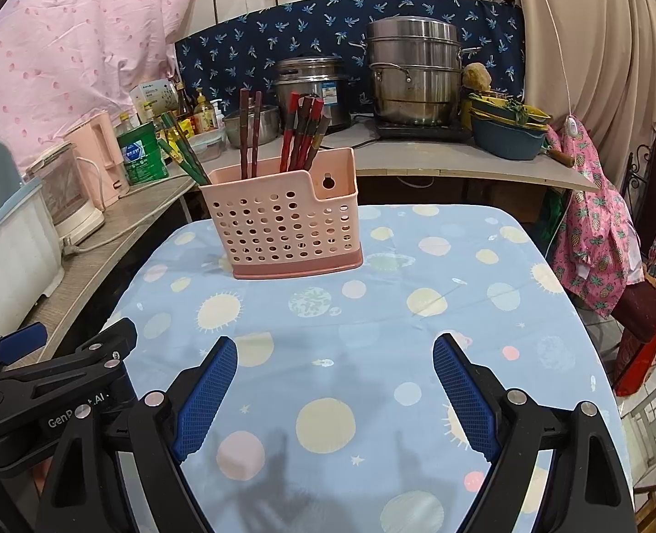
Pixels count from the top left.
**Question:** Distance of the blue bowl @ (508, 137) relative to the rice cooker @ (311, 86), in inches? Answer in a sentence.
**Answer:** I'd say 22.6 in.

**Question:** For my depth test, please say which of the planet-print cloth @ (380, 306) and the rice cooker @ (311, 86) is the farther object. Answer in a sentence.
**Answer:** The rice cooker is further away.

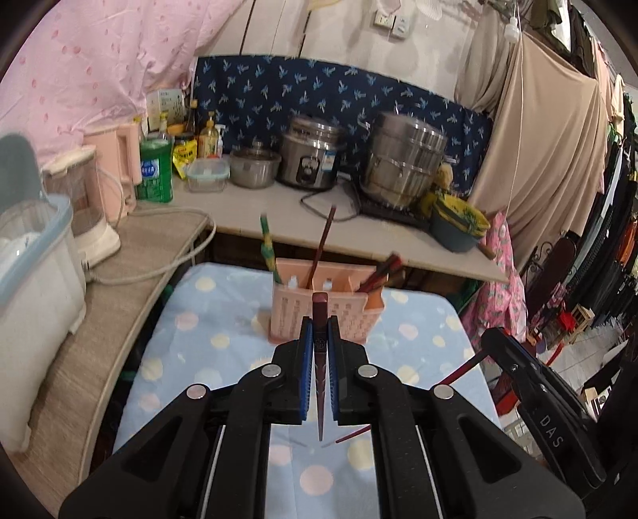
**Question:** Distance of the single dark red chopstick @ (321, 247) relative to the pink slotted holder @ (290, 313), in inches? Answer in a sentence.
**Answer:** I'd say 4.4 in.

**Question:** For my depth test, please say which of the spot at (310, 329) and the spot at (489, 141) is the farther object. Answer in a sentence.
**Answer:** The spot at (489, 141) is further away.

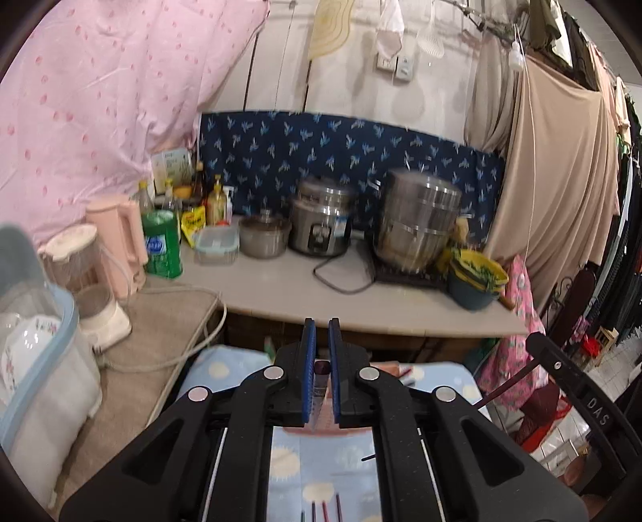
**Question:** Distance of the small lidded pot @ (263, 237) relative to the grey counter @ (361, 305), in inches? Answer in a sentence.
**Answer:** I'd say 15.1 in.

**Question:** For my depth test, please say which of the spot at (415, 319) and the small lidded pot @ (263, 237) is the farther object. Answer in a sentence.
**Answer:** The small lidded pot @ (263, 237) is further away.

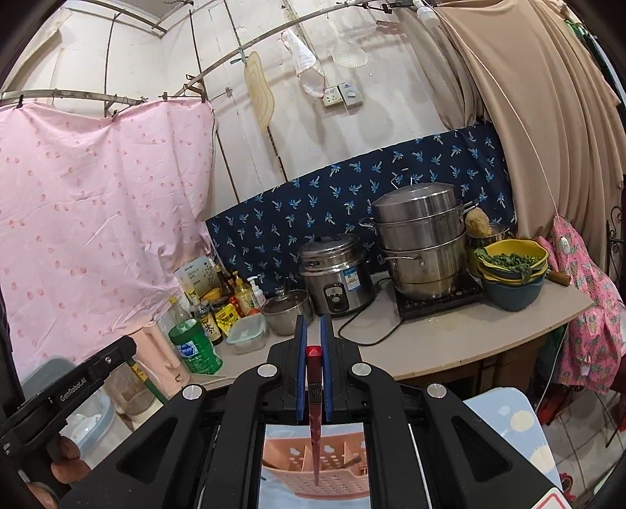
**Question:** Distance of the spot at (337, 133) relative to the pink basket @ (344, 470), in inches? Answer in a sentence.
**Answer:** I'd say 45.9 in.

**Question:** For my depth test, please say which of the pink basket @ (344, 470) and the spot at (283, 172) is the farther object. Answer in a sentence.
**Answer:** The spot at (283, 172) is further away.

